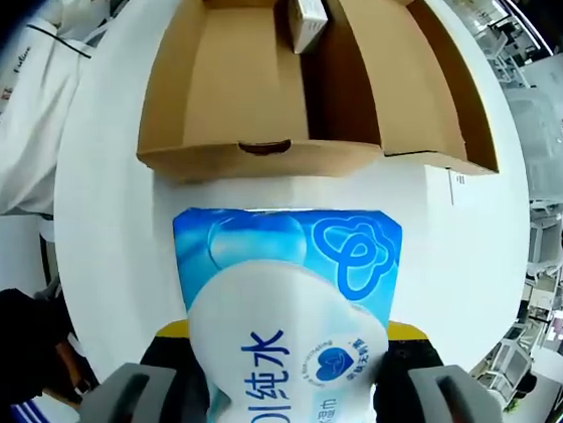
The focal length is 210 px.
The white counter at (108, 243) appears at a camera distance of 17.3 cm.
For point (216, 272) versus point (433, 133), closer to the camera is point (216, 272).
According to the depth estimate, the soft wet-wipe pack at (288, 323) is 5.9 cm from the camera.
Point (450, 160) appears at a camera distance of 10.6 cm.
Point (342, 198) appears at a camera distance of 21.5 cm.
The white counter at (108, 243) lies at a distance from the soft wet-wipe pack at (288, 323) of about 22.4 cm.
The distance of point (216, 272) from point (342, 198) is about 17.4 cm.
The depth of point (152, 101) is 10.9 cm.
